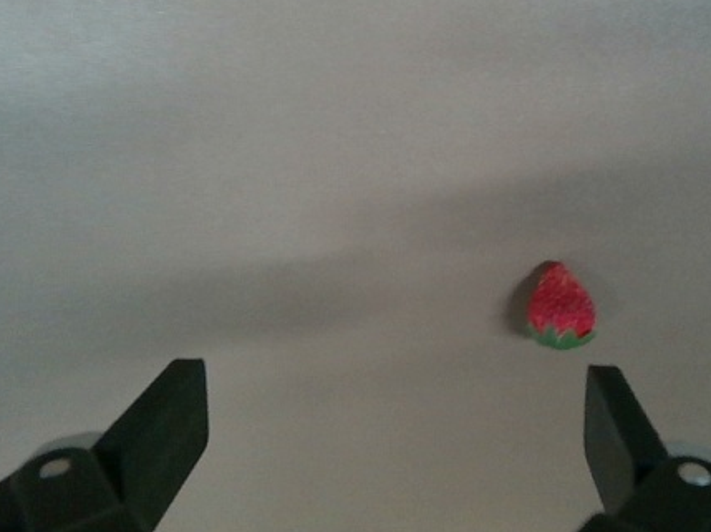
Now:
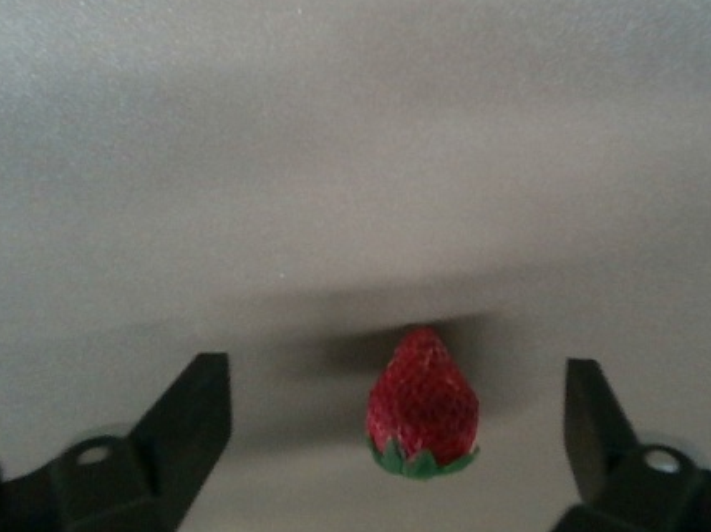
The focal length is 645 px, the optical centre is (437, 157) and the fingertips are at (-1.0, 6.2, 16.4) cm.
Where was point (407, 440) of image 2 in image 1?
[558, 325]
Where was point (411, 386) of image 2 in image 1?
[558, 295]
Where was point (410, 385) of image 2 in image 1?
[557, 294]
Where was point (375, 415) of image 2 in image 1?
[536, 311]
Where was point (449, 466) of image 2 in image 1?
[582, 340]
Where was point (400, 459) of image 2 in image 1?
[554, 336]
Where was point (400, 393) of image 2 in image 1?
[551, 299]
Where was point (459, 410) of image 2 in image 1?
[586, 308]
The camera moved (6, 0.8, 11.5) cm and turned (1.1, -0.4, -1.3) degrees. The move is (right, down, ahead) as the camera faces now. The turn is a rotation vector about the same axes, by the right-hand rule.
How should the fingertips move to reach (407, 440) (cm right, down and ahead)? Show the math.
In image 1: (558, 325)
Lens distortion: small
Corrected for the turn = (558, 325) rotated by (-1.1, 0.4, 1.3) degrees = (559, 341)
Disparity in x = 559 − 407 = 152 px
Pixels from centre = 559 − 437 = 122 px
Depth = (focal length × move right − pixels from centre × move ahead) ÷ disparity = (645 × 6 − 122 × 11.5) ÷ 152 = (3870 − 1403) ÷ 152 = 2467 ÷ 152 = 16.2 cm
Right of the camera = (x − centre x) × depth ÷ focal length = (407 − 437) × 16.2 ÷ 645 = -0.8 cm
Down from the camera = (y − centre y) × depth ÷ focal length = (440 − 157) × 16.2 ÷ 645 = 7.1 cm
From the fingertips = (right, down, depth) − fingertips = (-0.8, 7.1, 16.2) − (-1.0, 6.2, 16.4) = (0.2, 0.9, -0.2) cm
Is that point where the fingertips would close? yes
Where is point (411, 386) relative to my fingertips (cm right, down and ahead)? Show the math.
In image 1: (558, 295)
Lens distortion: small
Corrected for the turn = (558, 295) rotated by (-1.1, 0.4, 1.3) degrees = (560, 311)
Disparity in x = 560 − 411 = 149 px
Pixels from centre = 560 − 437 = 123 px
Depth = (focal length × move right − pixels from centre × move ahead) ÷ disparity = (645 × 6 − 123 × 11.5) ÷ 149 = (3870 − 1414.5) ÷ 149 = 2455.5 ÷ 149 = 16.5 cm
Right of the camera = (x − centre x) × depth ÷ focal length = (411 − 437) × 16.5 ÷ 645 = -0.7 cm
Down from the camera = (y − centre y) × depth ÷ focal length = (386 − 157) × 16.5 ÷ 645 = 5.9 cm
From the fingertips = (right, down, depth) − fingertips = (-0.7, 5.9, 16.5) − (-1.0, 6.2, 16.4) = (0.3, -0.3, 0.1) cm
Is that point where the fingertips would close? yes
